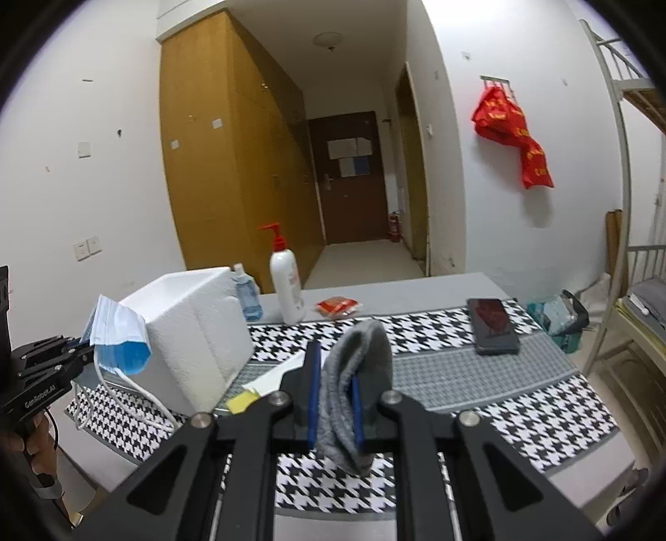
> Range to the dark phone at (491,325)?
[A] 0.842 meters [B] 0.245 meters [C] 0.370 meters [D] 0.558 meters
[C] 0.370 meters
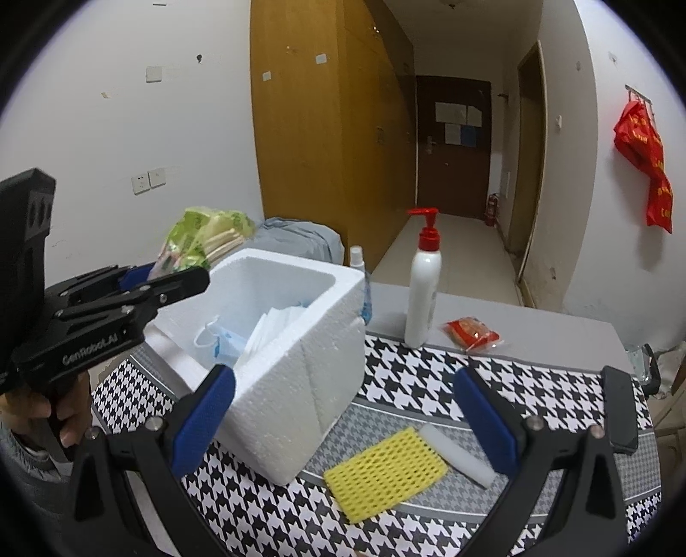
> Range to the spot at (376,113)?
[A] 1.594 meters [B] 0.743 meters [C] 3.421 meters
[A] 1.594 meters
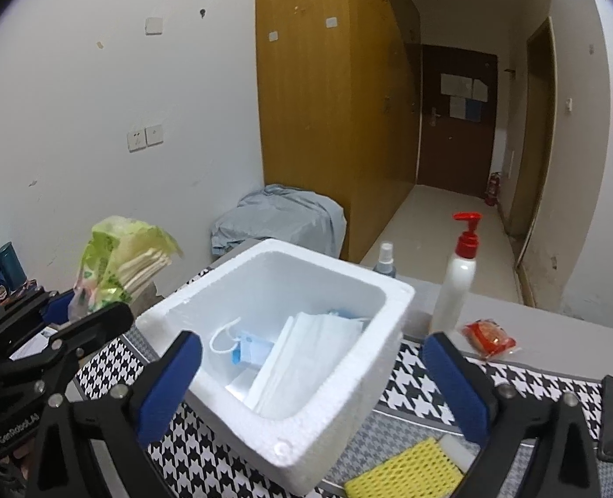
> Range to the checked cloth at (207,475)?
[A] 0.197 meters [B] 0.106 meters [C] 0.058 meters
[A] 0.197 meters
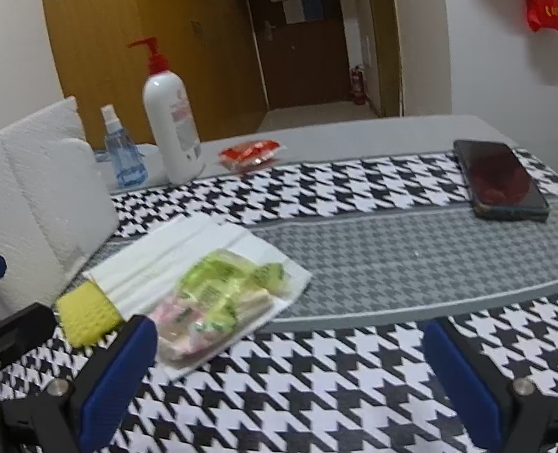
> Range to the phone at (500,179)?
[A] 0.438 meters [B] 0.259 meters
[B] 0.259 meters
